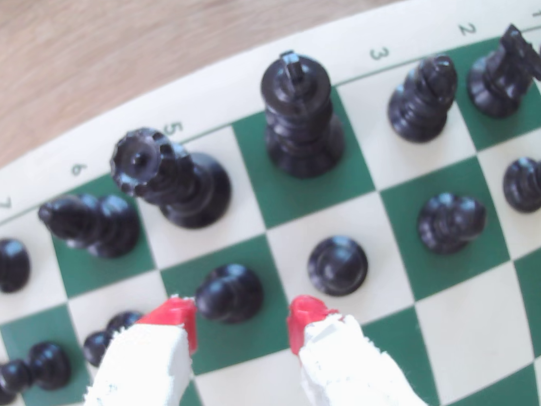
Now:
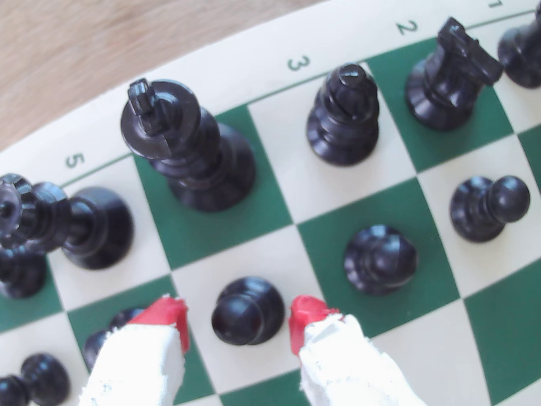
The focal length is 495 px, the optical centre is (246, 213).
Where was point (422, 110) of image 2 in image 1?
[481, 99]
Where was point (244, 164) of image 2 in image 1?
[336, 136]
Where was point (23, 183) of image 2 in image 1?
[160, 136]
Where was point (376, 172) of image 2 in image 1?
[444, 150]
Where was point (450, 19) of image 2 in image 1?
[511, 25]
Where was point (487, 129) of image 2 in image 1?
[531, 119]
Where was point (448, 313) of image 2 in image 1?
[501, 273]
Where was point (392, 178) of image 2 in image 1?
[457, 155]
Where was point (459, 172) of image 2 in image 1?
[509, 153]
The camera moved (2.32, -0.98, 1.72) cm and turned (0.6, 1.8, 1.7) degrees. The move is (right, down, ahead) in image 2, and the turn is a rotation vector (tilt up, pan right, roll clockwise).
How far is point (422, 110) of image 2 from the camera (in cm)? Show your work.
Match in image 1: (481, 99)
Lens distortion: too large to triangulate
Depth by eye ≈ 13.0 cm
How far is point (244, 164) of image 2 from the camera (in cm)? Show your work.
Match in image 1: (336, 136)
Lens distortion: small
Without the rotation = (336, 136) rotated by (-0.6, -1.8, -1.7) degrees = (318, 139)
Disparity in x = 318 - 244 = 74 px
Pixels from centre = 318 - 246 = 72 px
Depth = (focal length × move right - pixels from centre × move ahead) / disparity = (495 × 2.32 - 72 × 1.72) / 74 = (1148.4 - 123.84) / 74 = 1024.56 / 74 = 13.8 cm
